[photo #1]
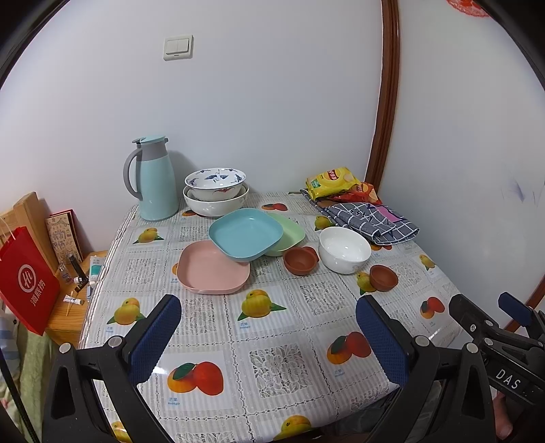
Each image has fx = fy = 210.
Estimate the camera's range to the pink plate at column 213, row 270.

409 mm

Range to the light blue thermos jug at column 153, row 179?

485 mm

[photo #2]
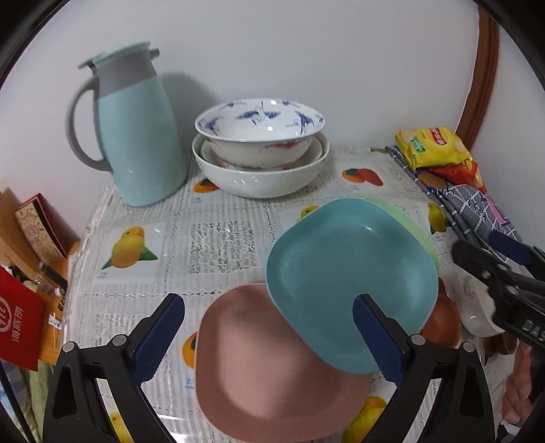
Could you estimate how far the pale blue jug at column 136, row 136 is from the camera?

202 mm

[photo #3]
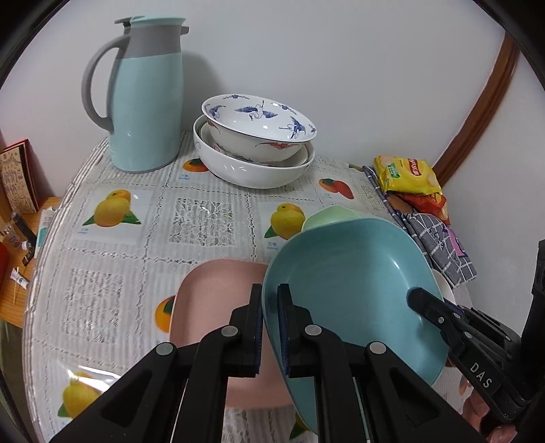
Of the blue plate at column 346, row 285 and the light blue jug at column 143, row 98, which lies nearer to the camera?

the blue plate

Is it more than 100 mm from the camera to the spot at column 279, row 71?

yes

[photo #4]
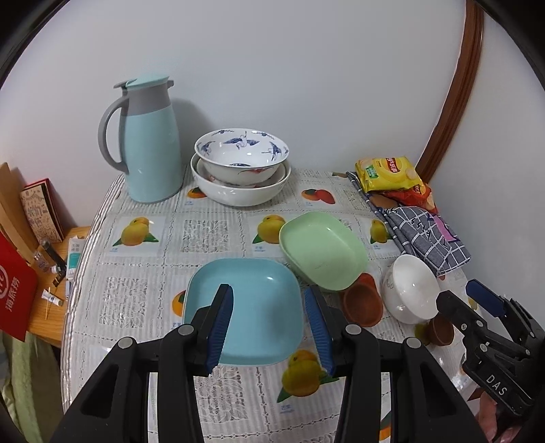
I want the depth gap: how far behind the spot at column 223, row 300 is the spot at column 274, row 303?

166 mm

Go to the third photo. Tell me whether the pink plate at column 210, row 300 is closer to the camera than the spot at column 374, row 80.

yes

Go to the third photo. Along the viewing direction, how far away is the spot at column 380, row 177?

439 mm

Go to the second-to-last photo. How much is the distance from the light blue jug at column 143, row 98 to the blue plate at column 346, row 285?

306 mm

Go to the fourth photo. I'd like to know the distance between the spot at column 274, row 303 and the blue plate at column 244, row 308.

40 mm

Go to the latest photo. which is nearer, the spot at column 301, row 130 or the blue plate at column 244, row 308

the blue plate at column 244, row 308

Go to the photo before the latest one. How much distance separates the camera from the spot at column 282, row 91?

337 mm

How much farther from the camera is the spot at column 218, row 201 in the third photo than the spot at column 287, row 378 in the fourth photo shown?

64 mm

